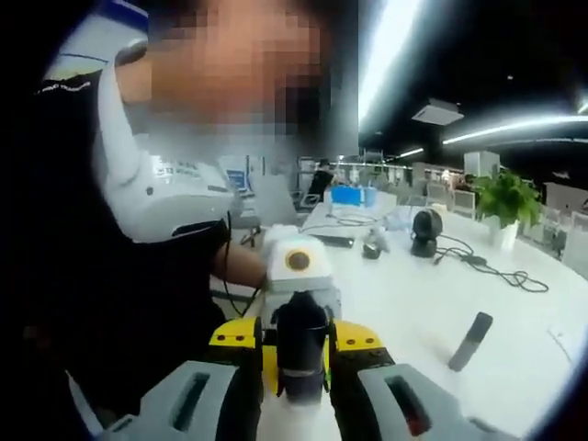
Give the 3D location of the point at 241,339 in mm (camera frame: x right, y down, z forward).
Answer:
(-28, 51, 74)

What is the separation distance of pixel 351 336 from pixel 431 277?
0.42 meters

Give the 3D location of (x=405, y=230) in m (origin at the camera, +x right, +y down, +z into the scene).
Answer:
(0.425, 0.013, 0.734)

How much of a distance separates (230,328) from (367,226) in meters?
0.85

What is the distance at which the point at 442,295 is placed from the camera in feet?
1.01

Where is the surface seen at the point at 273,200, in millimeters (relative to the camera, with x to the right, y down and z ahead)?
(-213, -187, 1365)

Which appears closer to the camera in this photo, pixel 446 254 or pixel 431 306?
pixel 431 306

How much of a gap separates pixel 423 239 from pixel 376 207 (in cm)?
96.6

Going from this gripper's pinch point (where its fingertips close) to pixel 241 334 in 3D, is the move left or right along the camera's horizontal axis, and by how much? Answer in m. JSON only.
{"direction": "left", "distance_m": 0.040}

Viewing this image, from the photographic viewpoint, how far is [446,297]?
301 mm

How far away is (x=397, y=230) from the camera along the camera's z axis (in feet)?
2.46

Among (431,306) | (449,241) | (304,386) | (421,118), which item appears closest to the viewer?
(304,386)

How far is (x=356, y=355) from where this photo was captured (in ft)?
0.22

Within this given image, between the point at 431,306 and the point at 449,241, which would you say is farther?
the point at 449,241

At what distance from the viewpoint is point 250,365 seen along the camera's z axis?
0.198 feet

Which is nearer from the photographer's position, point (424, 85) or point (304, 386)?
point (304, 386)

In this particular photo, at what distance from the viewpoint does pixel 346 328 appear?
0.09 m

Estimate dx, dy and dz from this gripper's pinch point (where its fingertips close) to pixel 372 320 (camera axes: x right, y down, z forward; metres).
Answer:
(0.100, 0.094, 0.146)

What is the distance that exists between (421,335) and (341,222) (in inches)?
29.25

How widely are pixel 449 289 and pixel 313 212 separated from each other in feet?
3.11

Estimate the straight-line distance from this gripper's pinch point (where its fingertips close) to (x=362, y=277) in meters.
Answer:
0.32

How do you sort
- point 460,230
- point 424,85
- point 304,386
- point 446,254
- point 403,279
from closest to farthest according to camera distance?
1. point 304,386
2. point 403,279
3. point 446,254
4. point 460,230
5. point 424,85

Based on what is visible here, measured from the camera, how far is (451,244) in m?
0.58

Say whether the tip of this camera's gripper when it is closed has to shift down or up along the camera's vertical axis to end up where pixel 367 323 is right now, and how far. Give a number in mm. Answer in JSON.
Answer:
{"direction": "down", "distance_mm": 96}

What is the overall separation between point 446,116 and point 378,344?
428.7cm

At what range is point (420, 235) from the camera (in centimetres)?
49.9

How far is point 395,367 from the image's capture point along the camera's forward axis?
51mm
